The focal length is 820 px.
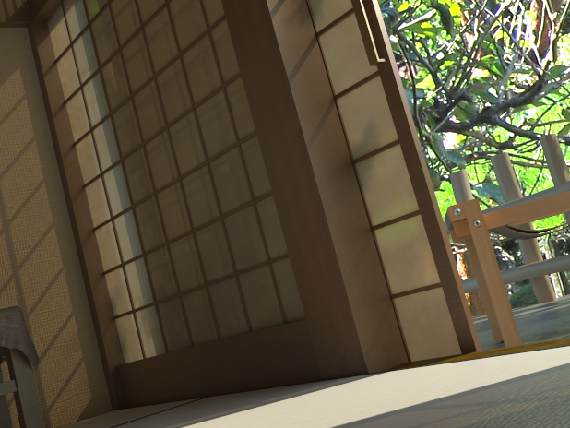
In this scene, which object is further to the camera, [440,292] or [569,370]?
[440,292]

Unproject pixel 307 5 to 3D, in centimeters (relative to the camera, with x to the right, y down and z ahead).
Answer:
(8, -78, 305)

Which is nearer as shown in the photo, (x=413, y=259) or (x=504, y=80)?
(x=413, y=259)

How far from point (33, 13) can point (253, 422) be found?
10.5 ft

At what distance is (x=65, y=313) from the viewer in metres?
4.40

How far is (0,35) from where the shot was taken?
15.0ft

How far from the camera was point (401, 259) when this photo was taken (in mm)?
2854

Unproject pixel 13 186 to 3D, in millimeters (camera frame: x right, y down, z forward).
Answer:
(-1473, -148, 4403)

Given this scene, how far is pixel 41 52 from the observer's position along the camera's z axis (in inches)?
181

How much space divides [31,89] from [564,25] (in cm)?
570

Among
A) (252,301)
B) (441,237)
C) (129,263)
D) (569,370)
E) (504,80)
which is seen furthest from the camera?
(504,80)

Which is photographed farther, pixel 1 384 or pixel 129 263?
pixel 129 263

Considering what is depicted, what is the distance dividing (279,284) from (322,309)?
0.38 metres

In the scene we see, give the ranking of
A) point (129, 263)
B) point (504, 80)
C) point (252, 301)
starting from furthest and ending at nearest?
point (504, 80), point (129, 263), point (252, 301)

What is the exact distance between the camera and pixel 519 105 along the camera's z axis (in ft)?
27.6

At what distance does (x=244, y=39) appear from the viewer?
3.05 m

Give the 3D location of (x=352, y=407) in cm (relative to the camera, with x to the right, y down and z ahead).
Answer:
(17, 47, 203)

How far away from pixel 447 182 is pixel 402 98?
6.13 m

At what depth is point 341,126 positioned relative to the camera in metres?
2.99

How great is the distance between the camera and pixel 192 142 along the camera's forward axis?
361 cm

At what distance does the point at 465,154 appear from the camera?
8.65 metres

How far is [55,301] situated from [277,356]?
1.66m

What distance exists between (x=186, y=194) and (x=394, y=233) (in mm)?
1190
